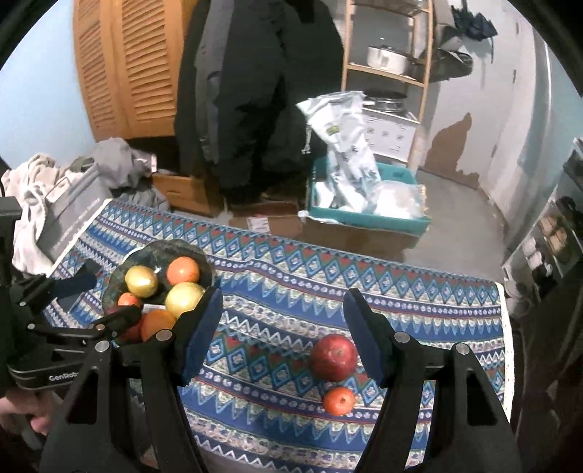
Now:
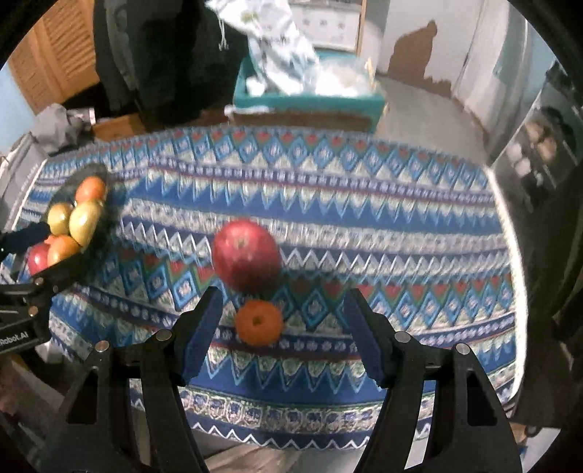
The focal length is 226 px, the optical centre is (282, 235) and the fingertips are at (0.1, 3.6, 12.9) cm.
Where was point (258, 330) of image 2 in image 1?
[342, 408]
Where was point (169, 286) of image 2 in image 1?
[269, 371]
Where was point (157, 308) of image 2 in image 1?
[258, 386]
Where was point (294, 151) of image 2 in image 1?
[366, 278]
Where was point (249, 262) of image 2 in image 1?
[343, 365]
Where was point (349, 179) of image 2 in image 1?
[401, 302]
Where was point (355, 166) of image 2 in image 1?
[406, 292]
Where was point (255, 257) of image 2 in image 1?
[347, 362]
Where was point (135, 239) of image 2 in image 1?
[240, 332]
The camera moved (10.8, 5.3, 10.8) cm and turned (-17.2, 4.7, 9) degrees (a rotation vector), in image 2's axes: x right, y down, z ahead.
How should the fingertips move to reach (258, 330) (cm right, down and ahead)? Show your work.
In image 1: (342, 408)
Lens distortion: too large to triangulate
Depth by eye ≈ 18.1 cm
Right of the camera ≈ -2.1 cm
Down from the camera ≈ 8.2 cm
From the fingertips = (right, down, depth) − fingertips = (-2.1, 8.2, 18.1) − (0.1, 3.6, 12.9) = (-2.2, 4.6, 5.2) cm
Between the fingers? no
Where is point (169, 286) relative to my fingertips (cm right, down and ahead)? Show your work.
In image 1: (269, 371)
Lens distortion: too large to triangulate
Depth by eye ≈ 22.9 cm
Right of the camera ≈ -12.7 cm
Down from the camera ≈ 5.8 cm
From the fingertips = (right, down, depth) − fingertips = (-12.7, 5.8, 22.9) − (0.1, 3.6, 12.9) = (-12.8, 2.2, 10.0) cm
Between the fingers? no
